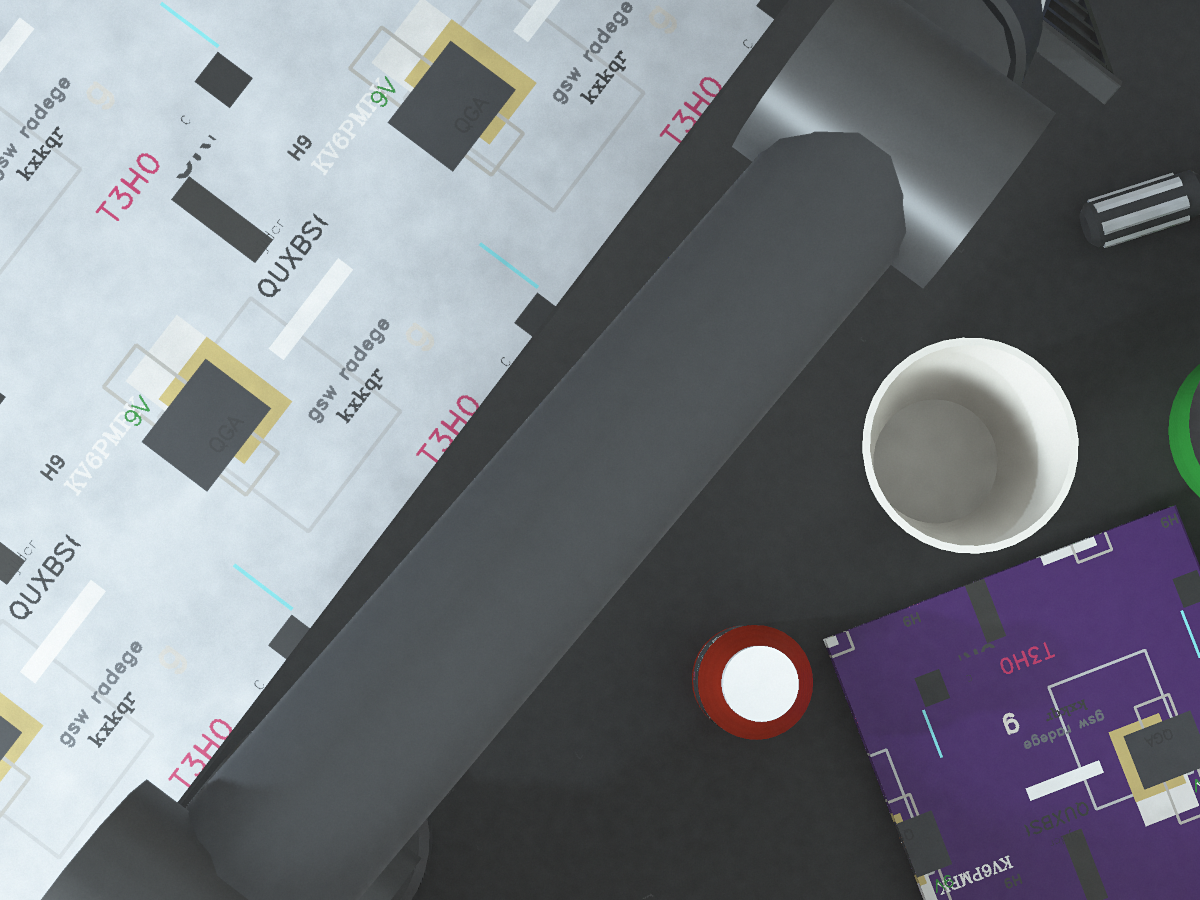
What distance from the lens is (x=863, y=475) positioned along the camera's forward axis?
1.181 metres

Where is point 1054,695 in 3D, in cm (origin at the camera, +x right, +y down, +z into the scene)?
(19.5, 10.5, 116.4)

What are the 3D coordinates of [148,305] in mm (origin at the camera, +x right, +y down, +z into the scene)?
(-304, -97, 1833)

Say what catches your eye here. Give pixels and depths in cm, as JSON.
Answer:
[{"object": "cup", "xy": [970, 445], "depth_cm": 117.9}]

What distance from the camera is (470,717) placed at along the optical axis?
77.9cm

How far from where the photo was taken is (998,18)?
923 millimetres

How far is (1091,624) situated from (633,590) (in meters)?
0.197

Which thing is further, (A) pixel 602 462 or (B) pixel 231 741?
(B) pixel 231 741

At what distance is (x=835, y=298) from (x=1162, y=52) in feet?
1.366

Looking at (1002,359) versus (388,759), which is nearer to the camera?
(388,759)

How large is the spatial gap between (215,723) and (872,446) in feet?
2.608

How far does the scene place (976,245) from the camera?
118.8 centimetres

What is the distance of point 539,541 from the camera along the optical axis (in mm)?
789

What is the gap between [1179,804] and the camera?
116.1 centimetres

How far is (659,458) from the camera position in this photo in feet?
2.645

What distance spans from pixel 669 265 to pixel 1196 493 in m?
0.425

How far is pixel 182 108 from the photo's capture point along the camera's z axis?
1842mm

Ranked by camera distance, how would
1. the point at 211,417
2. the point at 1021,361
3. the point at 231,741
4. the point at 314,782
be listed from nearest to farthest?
the point at 314,782
the point at 1021,361
the point at 231,741
the point at 211,417
